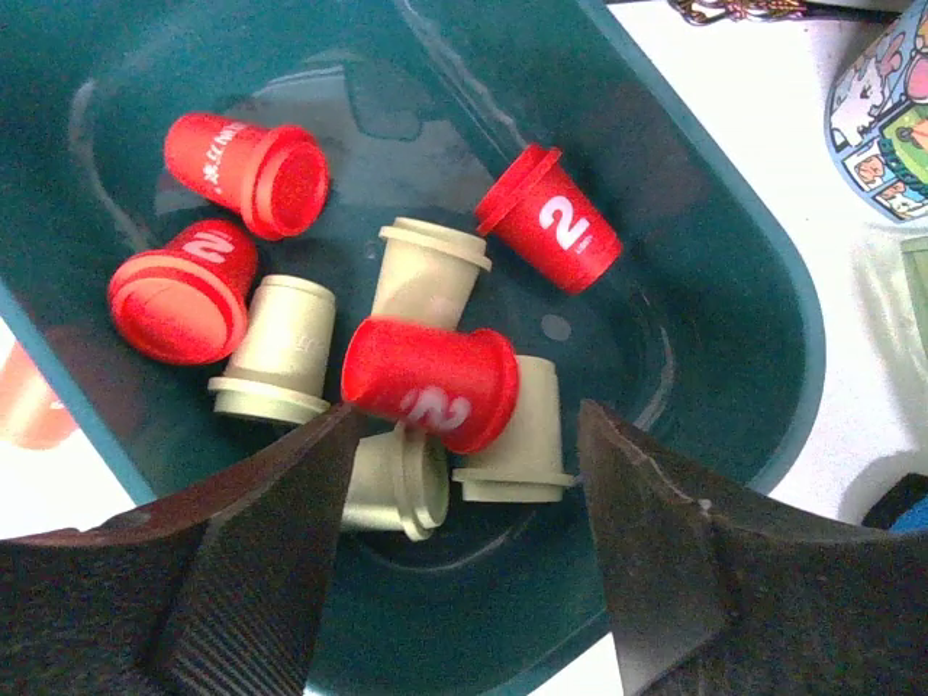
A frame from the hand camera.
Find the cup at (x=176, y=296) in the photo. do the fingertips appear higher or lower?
lower

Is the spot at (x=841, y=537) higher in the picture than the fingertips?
no

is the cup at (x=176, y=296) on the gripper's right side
no

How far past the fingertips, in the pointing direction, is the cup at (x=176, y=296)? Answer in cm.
3 centimetres

